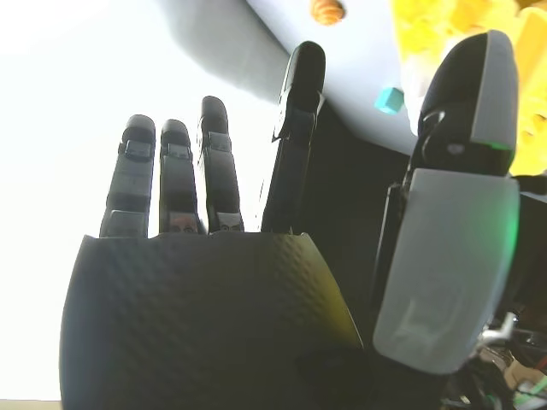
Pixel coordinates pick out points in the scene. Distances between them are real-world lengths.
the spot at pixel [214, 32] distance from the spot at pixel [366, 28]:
20.4 cm.
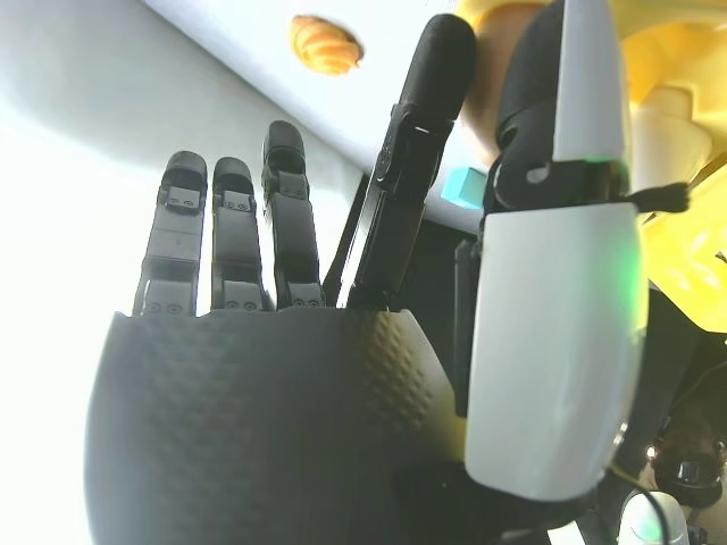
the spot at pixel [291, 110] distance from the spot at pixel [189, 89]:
9.3 cm.
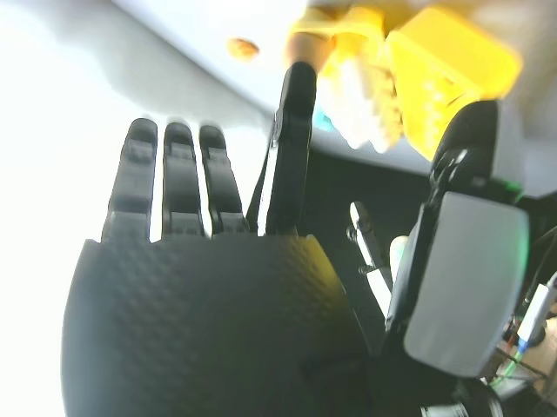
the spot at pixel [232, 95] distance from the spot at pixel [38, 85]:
29.0 cm.
